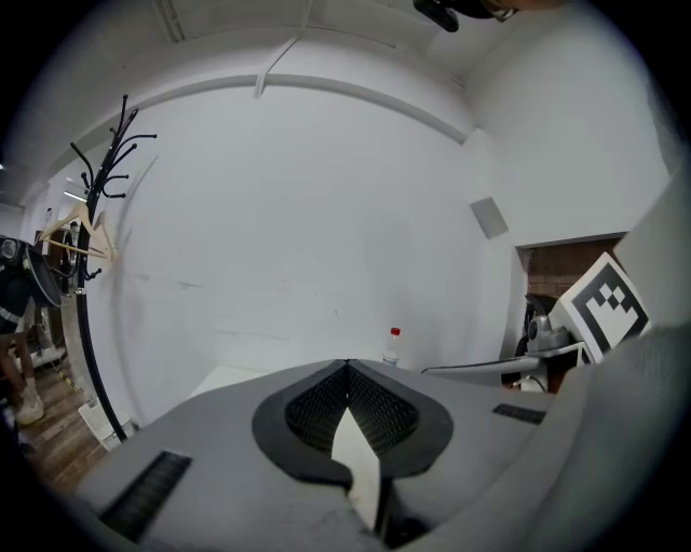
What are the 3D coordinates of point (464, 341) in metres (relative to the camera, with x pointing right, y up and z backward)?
(0.646, -0.366, -0.744)

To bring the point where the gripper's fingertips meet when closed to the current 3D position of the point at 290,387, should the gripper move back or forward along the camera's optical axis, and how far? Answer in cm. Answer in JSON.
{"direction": "back", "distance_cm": 4.7}

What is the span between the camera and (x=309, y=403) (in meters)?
0.062

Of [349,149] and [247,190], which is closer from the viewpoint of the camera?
[247,190]

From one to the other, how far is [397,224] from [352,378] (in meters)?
0.679

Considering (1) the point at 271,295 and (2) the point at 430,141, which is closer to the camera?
(1) the point at 271,295

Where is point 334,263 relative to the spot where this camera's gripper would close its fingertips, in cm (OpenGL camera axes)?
(-5.7, 9.6, -50.0)

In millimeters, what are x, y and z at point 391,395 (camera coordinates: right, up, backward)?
(19, -53, -60)

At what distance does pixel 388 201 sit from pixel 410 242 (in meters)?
0.206

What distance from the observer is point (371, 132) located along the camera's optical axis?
66.3 cm

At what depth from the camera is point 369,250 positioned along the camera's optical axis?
64.1 cm

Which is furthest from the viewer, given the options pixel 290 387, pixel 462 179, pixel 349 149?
pixel 462 179

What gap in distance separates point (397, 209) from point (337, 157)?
352 millimetres

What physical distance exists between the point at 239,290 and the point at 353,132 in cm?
87.5

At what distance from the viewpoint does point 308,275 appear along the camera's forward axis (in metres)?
0.590

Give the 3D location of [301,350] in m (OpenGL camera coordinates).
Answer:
(-0.172, -0.291, -0.575)

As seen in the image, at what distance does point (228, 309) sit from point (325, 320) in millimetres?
372

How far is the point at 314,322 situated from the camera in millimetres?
589

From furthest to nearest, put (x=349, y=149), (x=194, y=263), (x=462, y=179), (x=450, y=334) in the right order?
(x=462, y=179)
(x=450, y=334)
(x=349, y=149)
(x=194, y=263)

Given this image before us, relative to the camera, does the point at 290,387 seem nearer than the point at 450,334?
Yes

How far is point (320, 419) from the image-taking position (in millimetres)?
67

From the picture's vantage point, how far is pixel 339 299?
611mm

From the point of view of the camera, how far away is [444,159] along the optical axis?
75.5 cm

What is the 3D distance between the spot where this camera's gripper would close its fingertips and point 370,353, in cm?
59.5

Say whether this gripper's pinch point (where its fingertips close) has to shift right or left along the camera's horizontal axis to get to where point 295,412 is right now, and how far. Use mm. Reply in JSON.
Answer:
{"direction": "left", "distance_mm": 29}

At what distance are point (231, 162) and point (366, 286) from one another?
0.785 m

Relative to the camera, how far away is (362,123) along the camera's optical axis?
65.3cm
